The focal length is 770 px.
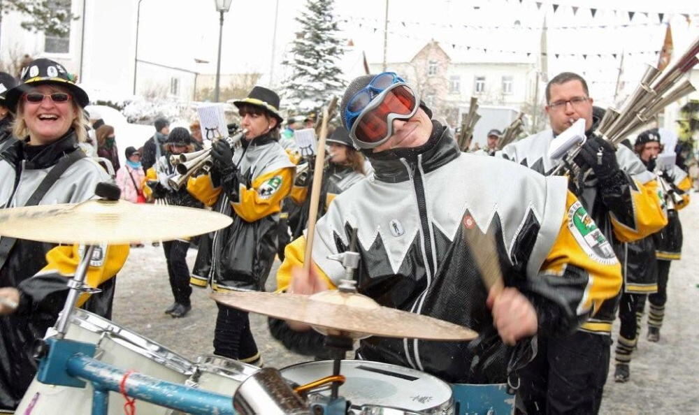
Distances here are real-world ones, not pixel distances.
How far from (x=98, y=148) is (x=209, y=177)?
289 inches

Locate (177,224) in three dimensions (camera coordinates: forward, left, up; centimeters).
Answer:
(233, 52, -5)

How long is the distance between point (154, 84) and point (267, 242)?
4208 cm

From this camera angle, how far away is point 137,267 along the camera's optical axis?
10477 mm

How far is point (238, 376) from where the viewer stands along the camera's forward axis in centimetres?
252

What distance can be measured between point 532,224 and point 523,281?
203mm

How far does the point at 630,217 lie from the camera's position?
4.13m

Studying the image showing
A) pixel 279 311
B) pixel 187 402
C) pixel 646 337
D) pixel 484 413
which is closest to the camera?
pixel 279 311

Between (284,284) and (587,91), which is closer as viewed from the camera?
(284,284)

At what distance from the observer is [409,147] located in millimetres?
2549

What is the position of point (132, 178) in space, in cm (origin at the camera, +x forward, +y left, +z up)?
(1312, 370, 49)

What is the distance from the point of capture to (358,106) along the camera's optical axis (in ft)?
8.31

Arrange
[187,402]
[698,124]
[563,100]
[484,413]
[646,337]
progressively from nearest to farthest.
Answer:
[187,402], [484,413], [563,100], [646,337], [698,124]

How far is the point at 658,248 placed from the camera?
8094mm

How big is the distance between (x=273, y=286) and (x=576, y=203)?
736 cm

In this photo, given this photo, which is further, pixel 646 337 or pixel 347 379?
pixel 646 337

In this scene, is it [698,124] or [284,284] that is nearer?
[284,284]

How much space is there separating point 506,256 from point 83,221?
132 centimetres

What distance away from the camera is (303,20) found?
1142 inches

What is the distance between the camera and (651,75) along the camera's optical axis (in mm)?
4492

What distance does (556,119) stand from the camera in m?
4.42

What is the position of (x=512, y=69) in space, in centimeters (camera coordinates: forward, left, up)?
(6159, -1299, 1103)

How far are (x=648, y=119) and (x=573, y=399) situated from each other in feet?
5.51
